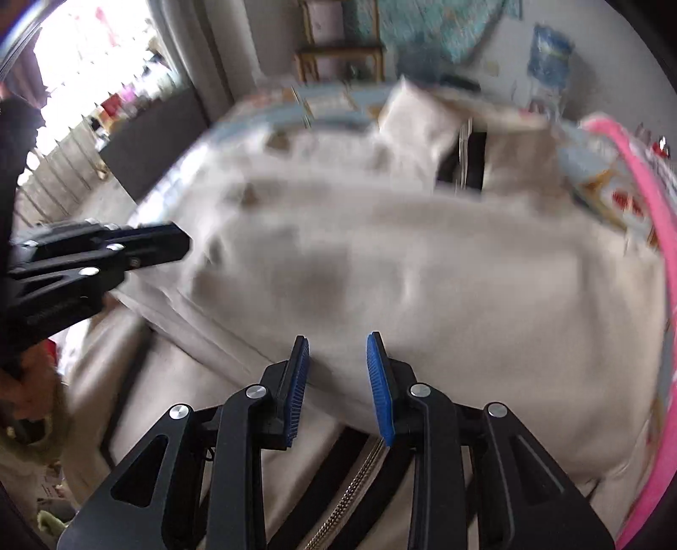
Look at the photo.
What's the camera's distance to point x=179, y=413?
6.3 cm

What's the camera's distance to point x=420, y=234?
16.4 cm

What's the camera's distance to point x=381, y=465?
10.6 cm

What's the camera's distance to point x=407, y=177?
20.6 cm

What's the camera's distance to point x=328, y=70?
122.0 cm

